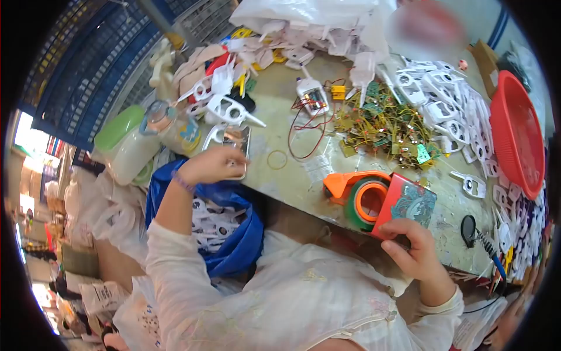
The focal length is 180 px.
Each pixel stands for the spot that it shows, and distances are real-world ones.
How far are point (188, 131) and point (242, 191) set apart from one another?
22.5 cm

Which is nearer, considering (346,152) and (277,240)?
(346,152)

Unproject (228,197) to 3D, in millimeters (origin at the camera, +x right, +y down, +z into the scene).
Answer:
(-146, 52, 446)

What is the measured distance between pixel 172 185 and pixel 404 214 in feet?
1.31

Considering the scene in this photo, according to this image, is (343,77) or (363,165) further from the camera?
(343,77)

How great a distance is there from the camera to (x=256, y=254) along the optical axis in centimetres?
49.5

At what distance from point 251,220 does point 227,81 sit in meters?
0.38

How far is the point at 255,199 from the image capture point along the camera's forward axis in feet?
1.75

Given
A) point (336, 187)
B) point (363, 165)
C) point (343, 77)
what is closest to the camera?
point (336, 187)

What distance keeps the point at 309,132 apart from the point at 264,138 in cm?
11.3

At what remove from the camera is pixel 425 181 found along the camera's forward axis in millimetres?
343

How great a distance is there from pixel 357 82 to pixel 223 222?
0.54 m

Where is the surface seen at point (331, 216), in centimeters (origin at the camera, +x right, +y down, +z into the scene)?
(9.8, 8.3, 37.0)

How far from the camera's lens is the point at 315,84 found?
16.12 inches

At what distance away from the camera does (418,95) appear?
330 millimetres

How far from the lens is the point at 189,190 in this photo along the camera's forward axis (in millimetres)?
272

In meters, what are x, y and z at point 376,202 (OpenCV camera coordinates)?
(0.201, 0.055, 0.358)

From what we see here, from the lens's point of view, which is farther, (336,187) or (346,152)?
(346,152)

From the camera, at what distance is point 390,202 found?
271 mm

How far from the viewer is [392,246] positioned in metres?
0.20

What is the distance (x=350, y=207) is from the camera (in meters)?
0.32

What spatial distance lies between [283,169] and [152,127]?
13.59 inches

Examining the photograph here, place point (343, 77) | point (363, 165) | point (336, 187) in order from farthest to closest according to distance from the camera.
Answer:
point (343, 77)
point (363, 165)
point (336, 187)
